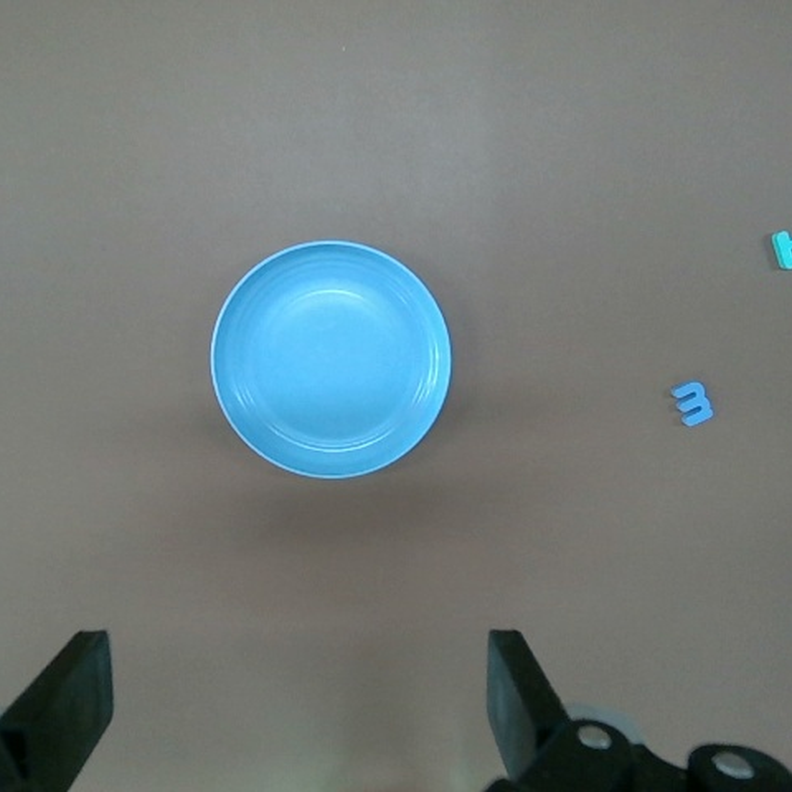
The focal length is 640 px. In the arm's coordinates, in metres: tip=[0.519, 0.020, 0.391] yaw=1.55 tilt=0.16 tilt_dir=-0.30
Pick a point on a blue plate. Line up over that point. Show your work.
Blue plate: at (330, 342)
Spot straight below the gripper: (349, 364)
Gap right in the image ≈ -0.015 m
Gap up in the image ≈ 0.020 m
Image right, in the arm's axes = (cos(yaw), sin(yaw)) = (cos(1.55), sin(1.55)) = (0.021, 1.000)
Image up, in the arm's axes = (-sin(yaw), cos(yaw)) = (-1.000, 0.021)
Move = gap right * image right + gap up * image up = -0.015 * (0.021, 1.000) + 0.020 * (-1.000, 0.021) = (-0.020, -0.015) m
New position = tip + move = (0.519, 0.020) + (-0.020, -0.015) = (0.499, 0.005) m
Distance to move = sqrt((-0.020)^2 + (-0.015)^2) = 0.025 m
Lined up before the move (within 0.02 m)? 0.025 >= 0.02, so no
